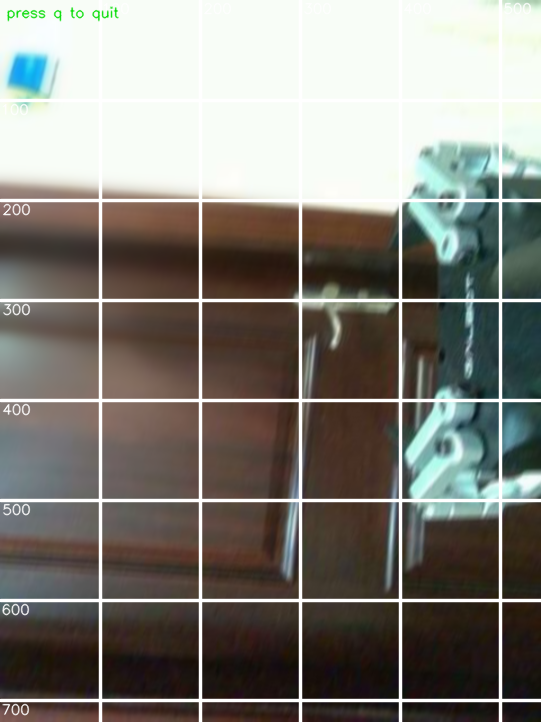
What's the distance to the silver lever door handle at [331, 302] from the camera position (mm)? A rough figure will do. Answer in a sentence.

The camera is separated from the silver lever door handle at [331, 302] by 651mm.

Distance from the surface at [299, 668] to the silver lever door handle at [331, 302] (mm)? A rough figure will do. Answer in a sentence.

The distance of the silver lever door handle at [331, 302] from the surface at [299, 668] is about 596mm.

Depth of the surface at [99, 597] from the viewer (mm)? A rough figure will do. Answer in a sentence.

The image puts the surface at [99, 597] at a depth of 610mm.

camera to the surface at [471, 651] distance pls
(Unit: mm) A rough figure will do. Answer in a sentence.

The scene depth at the surface at [471, 651] is 598mm.

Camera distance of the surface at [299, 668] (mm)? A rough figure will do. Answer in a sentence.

The image puts the surface at [299, 668] at a depth of 578mm.

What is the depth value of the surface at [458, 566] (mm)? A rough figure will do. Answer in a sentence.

Measured from the camera, the surface at [458, 566] is 617mm away.

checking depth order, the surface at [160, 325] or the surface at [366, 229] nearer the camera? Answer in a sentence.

From the camera's viewpoint, the closer of the surface at [160, 325] and the surface at [366, 229] is the surface at [366, 229].

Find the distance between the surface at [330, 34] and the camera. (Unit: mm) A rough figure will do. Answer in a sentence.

Relative to the camera, the surface at [330, 34] sits at a depth of 678mm.

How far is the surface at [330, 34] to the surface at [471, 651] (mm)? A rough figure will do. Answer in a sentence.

Measured in 3D, the distance from the surface at [330, 34] to the surface at [471, 651] is 1098mm.

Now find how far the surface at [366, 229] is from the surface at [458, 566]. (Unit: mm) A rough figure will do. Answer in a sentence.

The 3D distance between the surface at [458, 566] and the surface at [366, 229] comes to 577mm.

